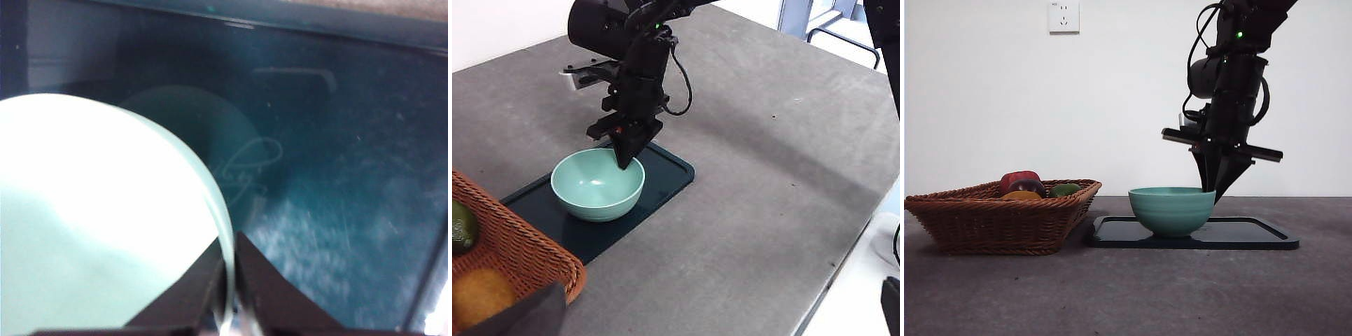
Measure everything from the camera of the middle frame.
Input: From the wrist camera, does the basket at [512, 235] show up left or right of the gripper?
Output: left
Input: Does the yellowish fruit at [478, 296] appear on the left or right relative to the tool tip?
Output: left
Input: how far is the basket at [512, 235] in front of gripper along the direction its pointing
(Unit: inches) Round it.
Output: approx. 13 in
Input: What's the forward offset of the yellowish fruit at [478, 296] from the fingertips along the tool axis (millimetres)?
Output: approx. 259 mm
